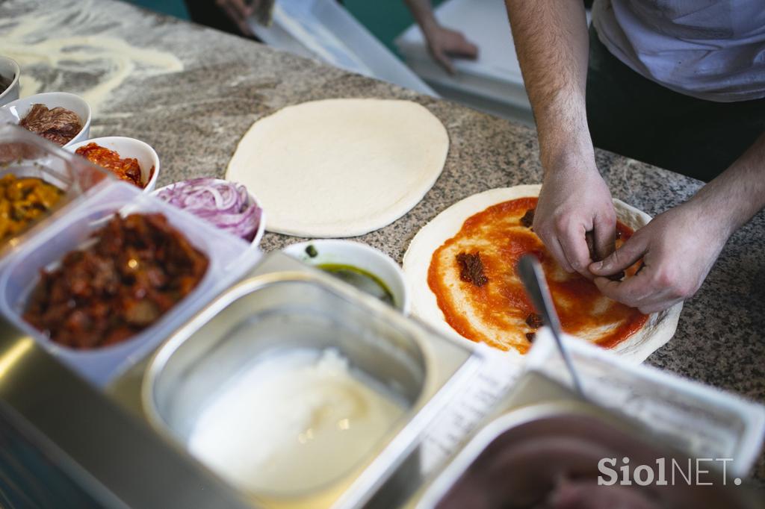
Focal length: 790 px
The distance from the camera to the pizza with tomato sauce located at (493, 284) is 91 centimeters.
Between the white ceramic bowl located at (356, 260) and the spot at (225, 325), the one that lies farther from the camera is the white ceramic bowl located at (356, 260).
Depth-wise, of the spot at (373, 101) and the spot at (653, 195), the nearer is the spot at (653, 195).
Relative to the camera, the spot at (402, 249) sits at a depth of 97 centimeters.
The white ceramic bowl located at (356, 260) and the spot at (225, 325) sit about 20 centimeters from each other.
